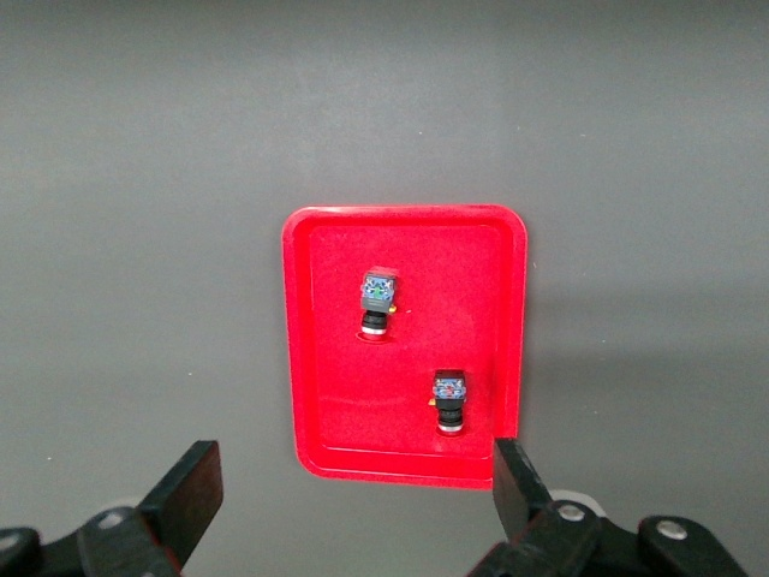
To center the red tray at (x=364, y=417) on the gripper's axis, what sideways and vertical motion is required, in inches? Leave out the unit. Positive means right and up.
(-0.8, -5.0)

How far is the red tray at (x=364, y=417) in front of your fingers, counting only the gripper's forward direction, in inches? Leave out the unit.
15.9

